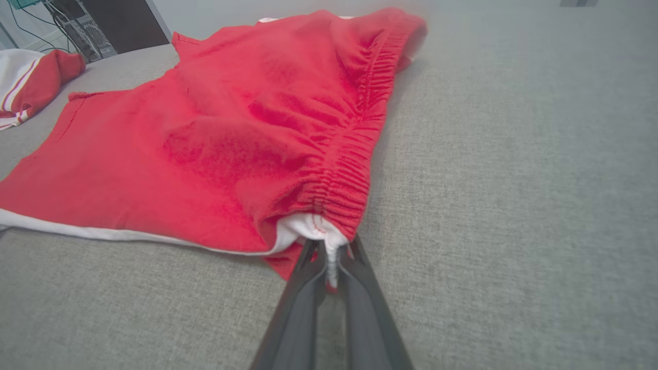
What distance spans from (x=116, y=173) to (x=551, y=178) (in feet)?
0.798

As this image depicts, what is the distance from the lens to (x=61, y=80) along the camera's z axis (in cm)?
33.1

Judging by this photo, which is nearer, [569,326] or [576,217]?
[569,326]

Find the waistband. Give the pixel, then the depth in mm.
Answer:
(354, 169), 110 mm

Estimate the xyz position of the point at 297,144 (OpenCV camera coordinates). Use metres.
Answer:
(-0.015, -0.019, 0.124)

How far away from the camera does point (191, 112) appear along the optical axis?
17.9 centimetres

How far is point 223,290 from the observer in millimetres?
109

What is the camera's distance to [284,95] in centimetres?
15.1

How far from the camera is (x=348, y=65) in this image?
0.163m

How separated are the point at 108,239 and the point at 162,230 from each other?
0.040 metres

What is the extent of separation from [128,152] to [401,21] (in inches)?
8.17

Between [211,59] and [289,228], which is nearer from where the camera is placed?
[289,228]

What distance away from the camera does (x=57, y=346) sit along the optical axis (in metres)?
0.107

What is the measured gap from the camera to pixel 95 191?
0.151 metres

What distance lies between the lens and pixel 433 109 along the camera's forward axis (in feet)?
0.513

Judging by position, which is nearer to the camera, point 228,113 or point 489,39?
point 228,113

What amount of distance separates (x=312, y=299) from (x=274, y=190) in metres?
0.056

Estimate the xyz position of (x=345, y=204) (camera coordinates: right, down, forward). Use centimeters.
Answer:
(0.7, 0.8, 9.8)
